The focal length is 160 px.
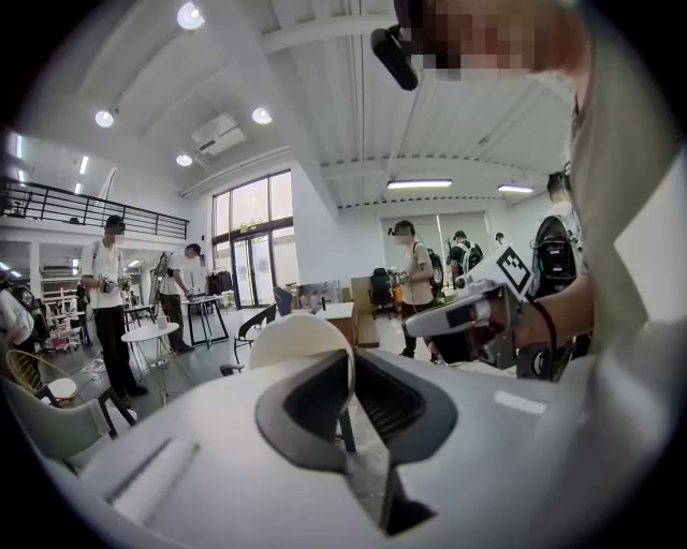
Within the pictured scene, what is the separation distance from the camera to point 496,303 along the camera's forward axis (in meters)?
0.15

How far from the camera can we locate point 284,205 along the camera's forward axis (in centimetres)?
449.0

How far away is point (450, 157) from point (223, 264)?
6.75m

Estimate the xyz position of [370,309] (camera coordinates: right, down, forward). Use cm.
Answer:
(61.7, 95.3, 409.2)

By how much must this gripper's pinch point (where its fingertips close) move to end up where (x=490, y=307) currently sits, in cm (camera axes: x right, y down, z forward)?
(15.5, -1.4, 3.8)

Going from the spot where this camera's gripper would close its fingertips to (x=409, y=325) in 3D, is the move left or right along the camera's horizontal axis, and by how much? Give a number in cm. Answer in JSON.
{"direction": "right", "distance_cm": 6.3}

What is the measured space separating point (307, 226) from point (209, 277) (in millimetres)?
3637

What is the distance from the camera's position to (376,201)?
3.88m

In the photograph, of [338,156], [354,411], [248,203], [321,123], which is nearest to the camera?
[354,411]

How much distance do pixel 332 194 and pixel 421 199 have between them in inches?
98.71

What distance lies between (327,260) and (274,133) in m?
4.07

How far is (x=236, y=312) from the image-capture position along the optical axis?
434.1cm

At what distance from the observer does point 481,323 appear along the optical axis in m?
0.15

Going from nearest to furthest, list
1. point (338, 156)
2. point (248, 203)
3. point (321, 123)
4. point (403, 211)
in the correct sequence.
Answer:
point (321, 123) < point (338, 156) < point (403, 211) < point (248, 203)

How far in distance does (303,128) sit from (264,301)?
15.097ft

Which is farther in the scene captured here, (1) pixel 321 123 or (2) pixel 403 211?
(2) pixel 403 211

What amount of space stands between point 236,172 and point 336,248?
172.50 inches

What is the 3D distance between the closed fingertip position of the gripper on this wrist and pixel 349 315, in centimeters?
160.2

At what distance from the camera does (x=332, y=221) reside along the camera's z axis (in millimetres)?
4179

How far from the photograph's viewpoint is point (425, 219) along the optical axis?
4.11m

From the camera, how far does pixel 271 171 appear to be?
14.431 feet

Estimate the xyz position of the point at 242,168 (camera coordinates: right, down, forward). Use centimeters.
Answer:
(-341.4, -338.6, 420.0)

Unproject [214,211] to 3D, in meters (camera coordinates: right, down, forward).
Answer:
(-4.933, -2.266, 4.823)

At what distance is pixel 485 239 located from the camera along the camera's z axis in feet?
12.91

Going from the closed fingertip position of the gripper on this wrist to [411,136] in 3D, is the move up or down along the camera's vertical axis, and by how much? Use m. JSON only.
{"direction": "up", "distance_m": 1.849}

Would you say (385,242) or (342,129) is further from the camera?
(385,242)

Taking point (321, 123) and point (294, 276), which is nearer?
point (321, 123)
